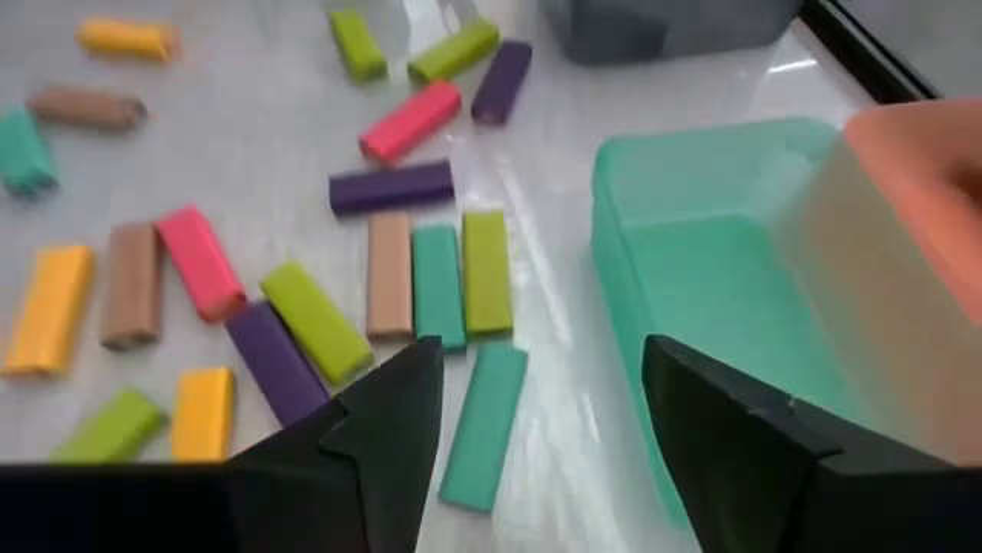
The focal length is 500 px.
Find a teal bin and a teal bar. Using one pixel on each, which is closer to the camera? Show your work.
Teal bin: at (706, 292), depth ≈ 28.3 cm
Teal bar: at (482, 426), depth ≈ 23.2 cm
Comparison: 23.2 < 28.3
Answer: teal bar
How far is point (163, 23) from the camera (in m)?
0.421
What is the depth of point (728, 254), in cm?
29.5
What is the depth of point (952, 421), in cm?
20.3
